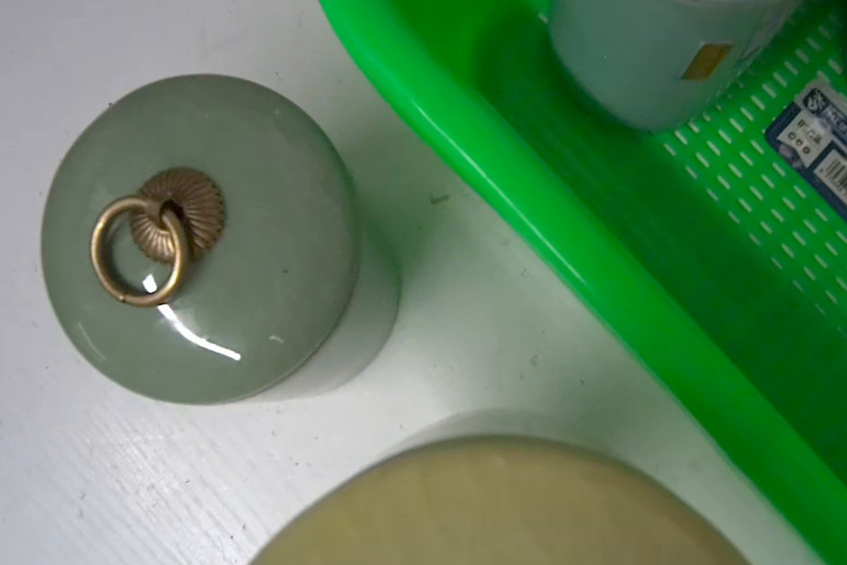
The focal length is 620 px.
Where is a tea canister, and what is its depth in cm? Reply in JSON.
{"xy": [218, 271], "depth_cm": 14.6}
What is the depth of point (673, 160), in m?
0.24
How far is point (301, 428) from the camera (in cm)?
23.4
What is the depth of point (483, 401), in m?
0.24
